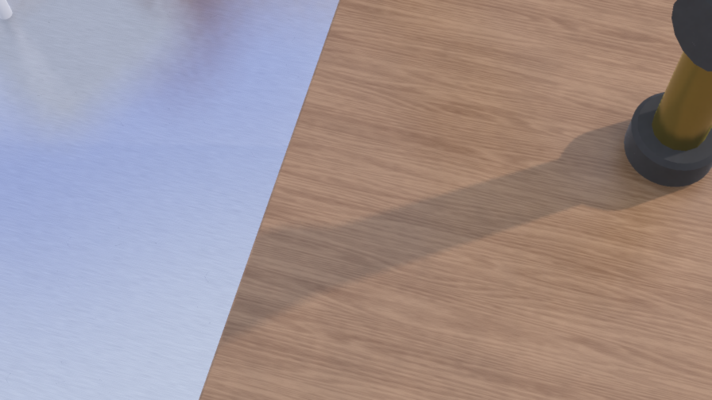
The depth of the point at column 661, row 75 is 0.866 m.
Of the point at column 221, row 217 and the point at column 665, row 0, the one farther from the camera is the point at column 221, row 217.
The point at column 660, row 80 has a depth from the camera of 0.864 m.
From the camera's viewpoint, the closer of the point at column 189, row 253 and the point at column 701, row 104 is the point at column 701, row 104.
The distance from the point at column 189, row 253 to the point at column 660, row 80 is 1.138 m.
The vector from the point at column 665, row 0 to the point at column 661, row 75 has a length of 0.080 m.
Looking through the camera, the point at column 683, row 176 is about 0.797 m away.
The point at column 683, row 176 and the point at column 701, row 104 are 0.081 m apart.
